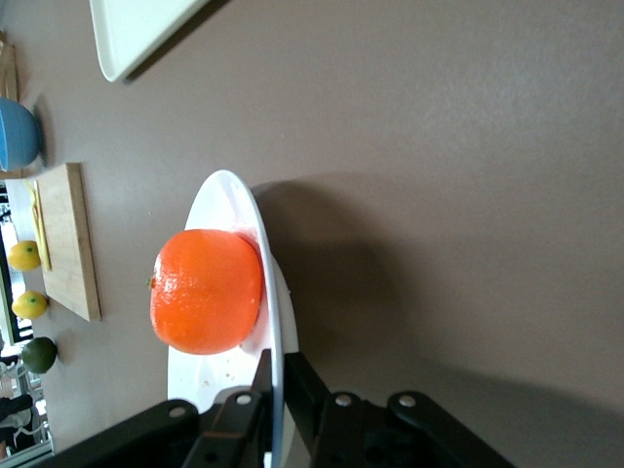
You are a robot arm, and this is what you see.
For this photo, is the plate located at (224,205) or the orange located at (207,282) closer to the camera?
The orange
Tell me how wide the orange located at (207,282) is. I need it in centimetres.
5.5 centimetres
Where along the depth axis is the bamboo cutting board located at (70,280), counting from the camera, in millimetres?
615 millimetres
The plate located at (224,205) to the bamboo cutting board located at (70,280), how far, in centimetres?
52.3 centimetres
